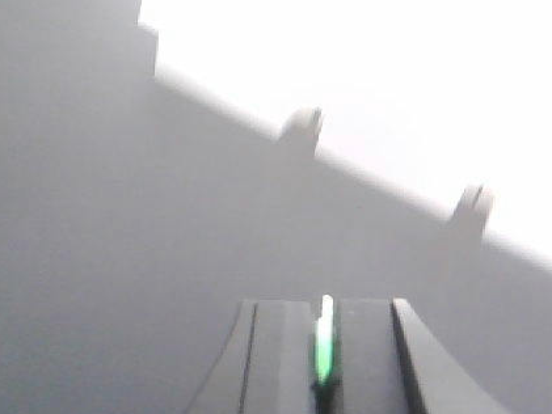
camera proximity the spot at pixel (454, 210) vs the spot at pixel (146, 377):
spot at pixel (146, 377)
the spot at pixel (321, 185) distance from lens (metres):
0.510
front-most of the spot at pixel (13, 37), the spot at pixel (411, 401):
spot at pixel (411, 401)
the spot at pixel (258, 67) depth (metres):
0.524
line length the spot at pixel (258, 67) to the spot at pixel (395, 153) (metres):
0.131
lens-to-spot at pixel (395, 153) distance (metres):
0.506
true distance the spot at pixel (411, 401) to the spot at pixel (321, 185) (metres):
0.423
